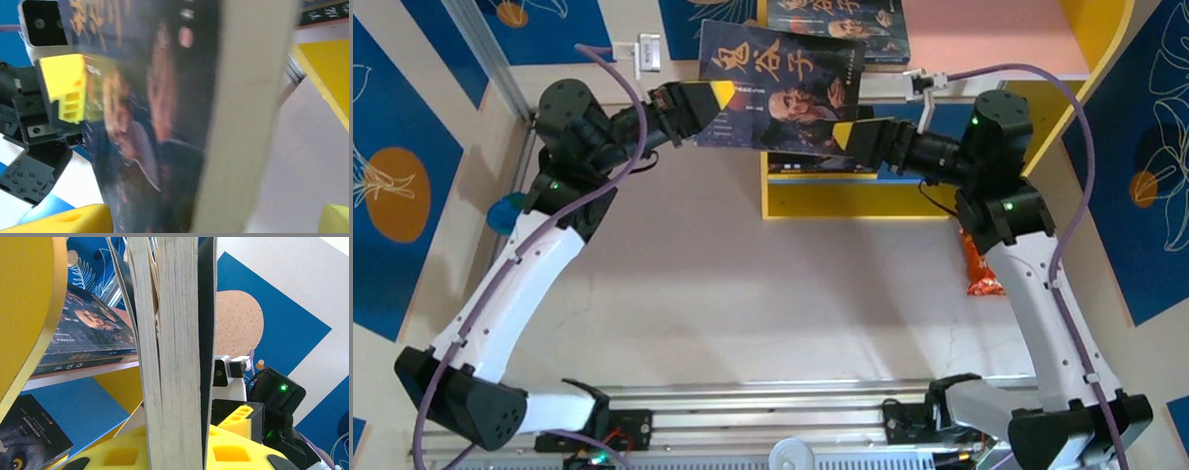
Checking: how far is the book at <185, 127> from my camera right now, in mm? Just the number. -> 68
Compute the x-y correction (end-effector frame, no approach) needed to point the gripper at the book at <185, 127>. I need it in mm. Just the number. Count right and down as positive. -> (-8, -40)
